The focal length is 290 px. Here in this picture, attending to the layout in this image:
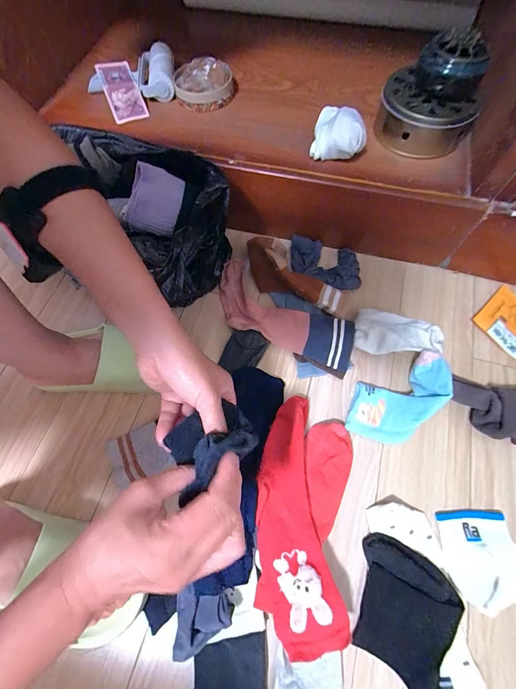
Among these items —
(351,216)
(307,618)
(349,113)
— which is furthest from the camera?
(351,216)

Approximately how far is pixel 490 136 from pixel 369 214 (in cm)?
18.2

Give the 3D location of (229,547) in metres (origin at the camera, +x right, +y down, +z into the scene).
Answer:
(-0.022, 0.155, 0.225)

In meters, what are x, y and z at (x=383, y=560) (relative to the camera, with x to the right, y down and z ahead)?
(0.158, 0.271, 0.369)

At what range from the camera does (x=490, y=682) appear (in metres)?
0.33

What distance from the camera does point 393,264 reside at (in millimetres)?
555

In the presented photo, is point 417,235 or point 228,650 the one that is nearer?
point 228,650

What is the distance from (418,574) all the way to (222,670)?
0.26m

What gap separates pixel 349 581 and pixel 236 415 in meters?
0.27

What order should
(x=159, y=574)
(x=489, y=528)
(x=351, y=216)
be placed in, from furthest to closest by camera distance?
1. (x=351, y=216)
2. (x=489, y=528)
3. (x=159, y=574)

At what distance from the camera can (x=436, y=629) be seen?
0.33m

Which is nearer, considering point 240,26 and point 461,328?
point 461,328

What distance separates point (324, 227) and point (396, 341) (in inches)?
9.42

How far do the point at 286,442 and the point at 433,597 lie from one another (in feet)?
0.78

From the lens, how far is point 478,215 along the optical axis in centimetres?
44.1

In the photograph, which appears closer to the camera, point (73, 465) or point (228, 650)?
point (228, 650)

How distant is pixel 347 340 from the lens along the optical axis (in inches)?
18.58

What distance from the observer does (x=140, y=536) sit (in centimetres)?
19.9

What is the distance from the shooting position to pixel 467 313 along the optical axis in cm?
50.7

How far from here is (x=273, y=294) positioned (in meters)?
0.52

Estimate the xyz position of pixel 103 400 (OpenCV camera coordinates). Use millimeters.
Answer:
(-241, 88, 460)

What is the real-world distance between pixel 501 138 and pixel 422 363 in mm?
319

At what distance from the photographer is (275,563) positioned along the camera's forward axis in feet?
1.15
